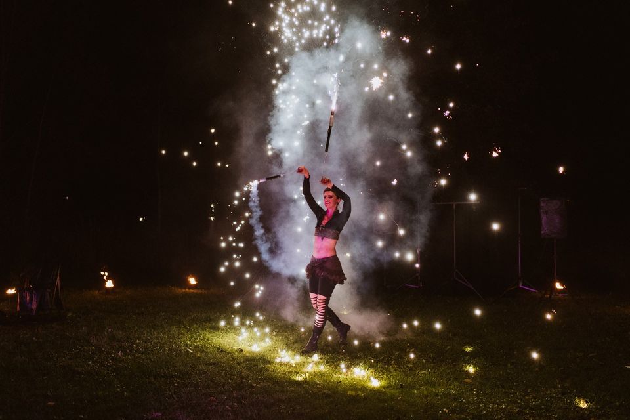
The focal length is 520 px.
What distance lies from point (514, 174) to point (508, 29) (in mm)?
3483

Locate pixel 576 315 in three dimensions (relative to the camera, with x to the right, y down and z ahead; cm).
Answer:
(519, 210, 1033)

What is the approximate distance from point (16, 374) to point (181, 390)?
2.04 metres

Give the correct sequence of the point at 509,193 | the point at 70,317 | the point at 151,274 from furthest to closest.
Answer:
the point at 151,274, the point at 509,193, the point at 70,317

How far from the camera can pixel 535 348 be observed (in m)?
7.75

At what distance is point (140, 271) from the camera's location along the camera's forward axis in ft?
56.4

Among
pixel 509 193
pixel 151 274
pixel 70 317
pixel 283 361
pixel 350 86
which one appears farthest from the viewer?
pixel 151 274

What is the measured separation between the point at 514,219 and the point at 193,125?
1196 cm

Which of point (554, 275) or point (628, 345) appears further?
point (554, 275)

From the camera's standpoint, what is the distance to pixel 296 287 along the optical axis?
11.7m

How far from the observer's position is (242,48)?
12.4 metres

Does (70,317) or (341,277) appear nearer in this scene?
(341,277)

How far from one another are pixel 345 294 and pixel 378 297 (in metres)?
1.13

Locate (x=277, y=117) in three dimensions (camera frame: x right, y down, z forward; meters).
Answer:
(-0.79, -1.96, 10.96)

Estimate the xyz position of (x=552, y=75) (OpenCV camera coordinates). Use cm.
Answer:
(566, -320, 1241)

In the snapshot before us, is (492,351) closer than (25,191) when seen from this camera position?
Yes

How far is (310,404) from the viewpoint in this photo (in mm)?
5102

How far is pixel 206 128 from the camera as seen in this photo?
59.9 ft

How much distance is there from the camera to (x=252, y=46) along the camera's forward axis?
39.0 ft

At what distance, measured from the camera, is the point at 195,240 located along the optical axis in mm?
19031

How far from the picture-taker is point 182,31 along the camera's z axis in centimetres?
1862

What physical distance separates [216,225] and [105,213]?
416 centimetres

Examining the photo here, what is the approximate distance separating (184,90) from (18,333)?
1309 centimetres
